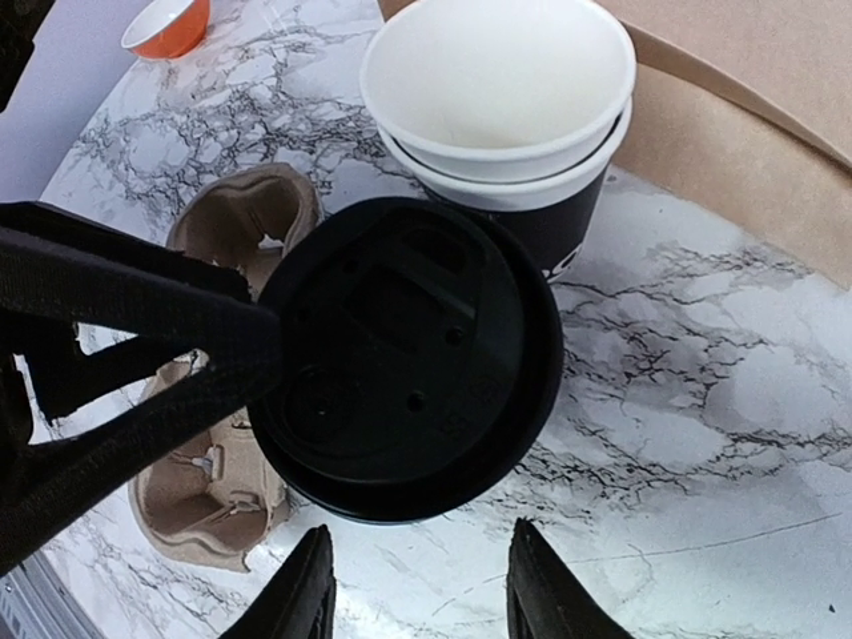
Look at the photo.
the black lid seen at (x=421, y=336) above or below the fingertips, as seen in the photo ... Above
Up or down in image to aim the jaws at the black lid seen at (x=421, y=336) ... Up
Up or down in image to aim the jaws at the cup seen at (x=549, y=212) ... Up
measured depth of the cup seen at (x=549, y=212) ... 14.4 cm
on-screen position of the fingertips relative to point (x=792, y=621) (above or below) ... Above
